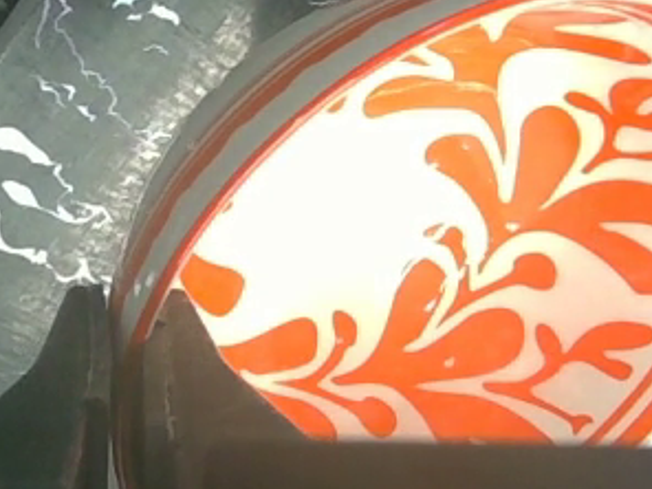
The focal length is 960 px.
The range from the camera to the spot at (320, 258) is 7.2 inches.
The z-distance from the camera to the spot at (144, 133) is 13.2 inches.
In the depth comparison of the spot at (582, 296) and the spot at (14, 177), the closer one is the spot at (582, 296).
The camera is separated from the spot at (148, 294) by 4.6 inches.
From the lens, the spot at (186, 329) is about 4.6 inches away.
